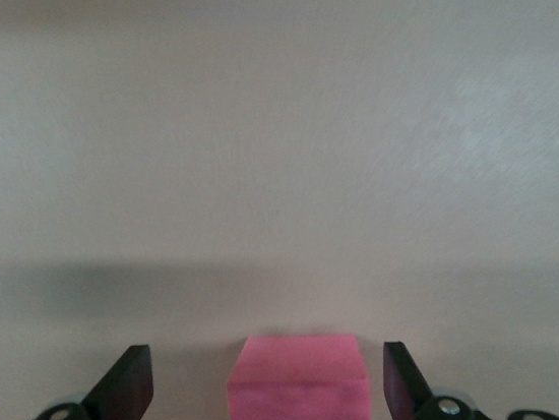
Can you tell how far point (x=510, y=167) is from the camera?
Estimated at 8.3 inches.
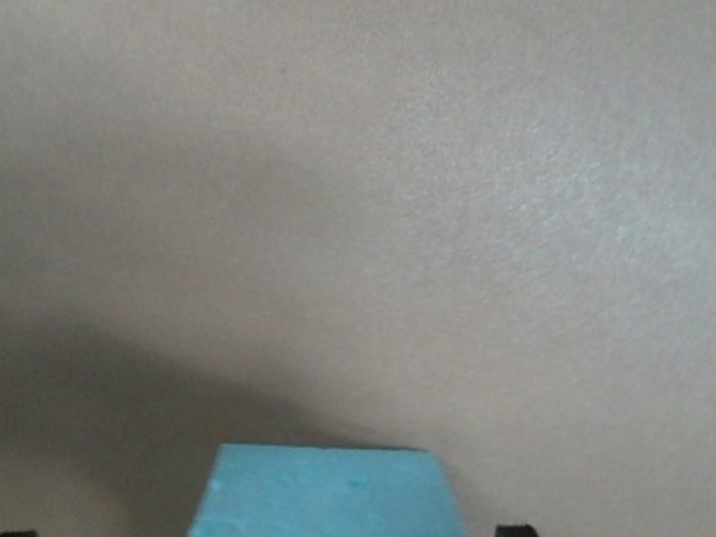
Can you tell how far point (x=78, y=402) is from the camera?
Estimated at 8.1 inches.
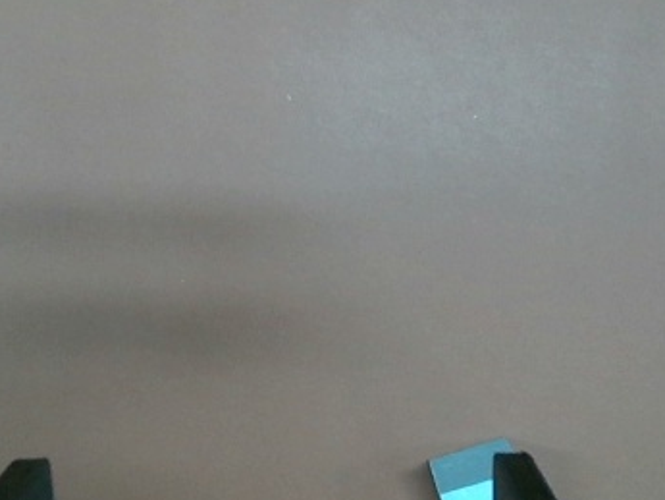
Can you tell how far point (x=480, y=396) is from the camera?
Estimated at 22.7 inches.
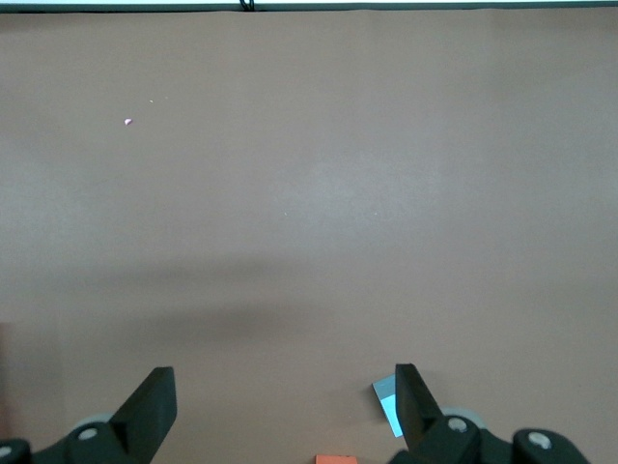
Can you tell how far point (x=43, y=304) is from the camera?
Estimated at 21.8 inches.
